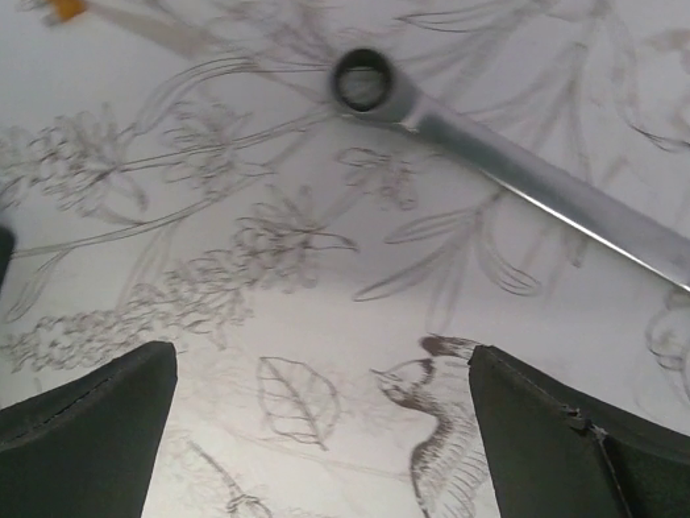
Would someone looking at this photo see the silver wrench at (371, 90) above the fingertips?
yes
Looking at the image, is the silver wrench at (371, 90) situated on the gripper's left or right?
right
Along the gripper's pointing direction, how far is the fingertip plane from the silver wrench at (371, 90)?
about 12.9 cm
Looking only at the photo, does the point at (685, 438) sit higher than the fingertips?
no
